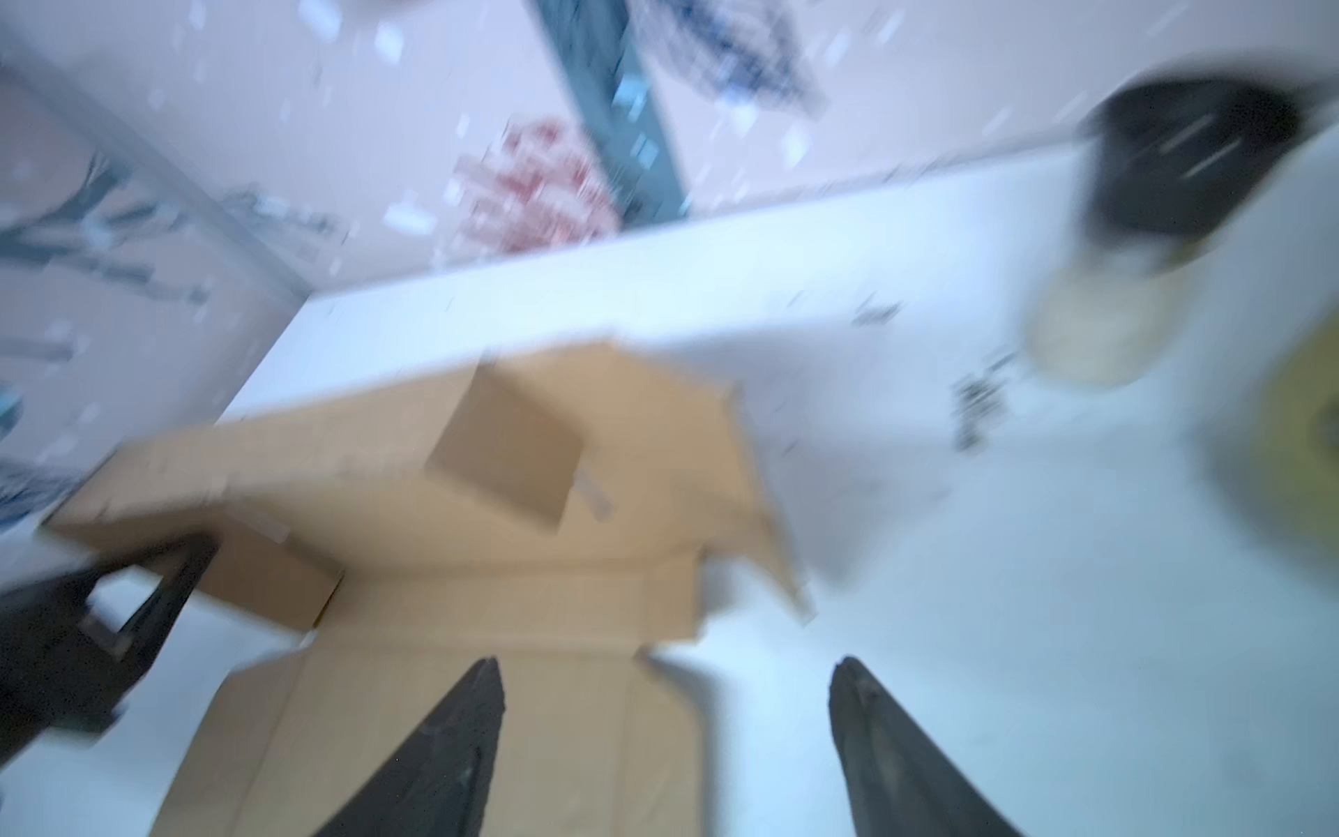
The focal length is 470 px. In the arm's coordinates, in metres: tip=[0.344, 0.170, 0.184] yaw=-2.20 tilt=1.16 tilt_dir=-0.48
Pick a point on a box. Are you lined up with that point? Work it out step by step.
Box: at (551, 582)
Going straight down, the gripper lands at: (776, 750)
Gap right in the image ≈ -0.134 m
Gap up in the image ≈ 0.091 m
Image right, in the arm's axes = (cos(yaw), sin(yaw)) = (cos(-2.20), sin(-2.20)) = (-0.589, -0.808)
Image up, in the arm's axes = (-sin(yaw), cos(yaw)) = (0.808, -0.589)
Move = gap right × image right + gap up × image up = -0.134 × (-0.589, -0.808) + 0.091 × (0.808, -0.589) = (0.152, 0.055) m
Goal = tip + move = (0.344, 0.170) + (0.152, 0.055) = (0.496, 0.225) m
Length of the move = √(0.152² + 0.055²) = 0.162 m
Lined up (within 0.02 m)? 0.162 ≥ 0.02, so no
